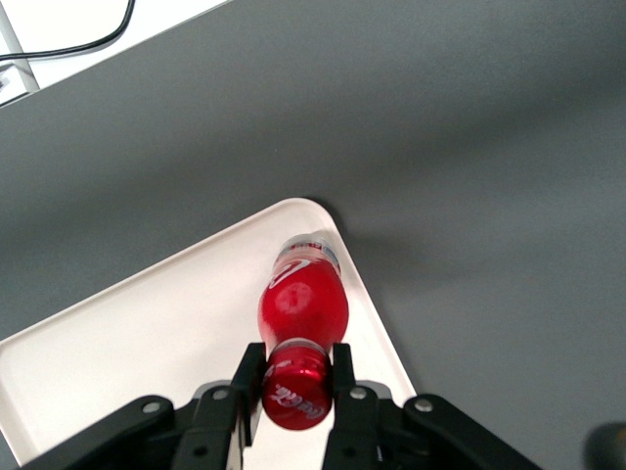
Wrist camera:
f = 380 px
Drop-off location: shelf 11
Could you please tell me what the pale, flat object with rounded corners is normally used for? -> It is normally used for holding or carrying items.
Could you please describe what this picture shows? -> A black robotic gripper is around a small red bottle over a pale tray on a grey surface.
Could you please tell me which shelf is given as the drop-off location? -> The drop-off location is shelf 11.
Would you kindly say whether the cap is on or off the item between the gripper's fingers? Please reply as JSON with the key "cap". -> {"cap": "on"}
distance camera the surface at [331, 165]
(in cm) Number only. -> 32.3
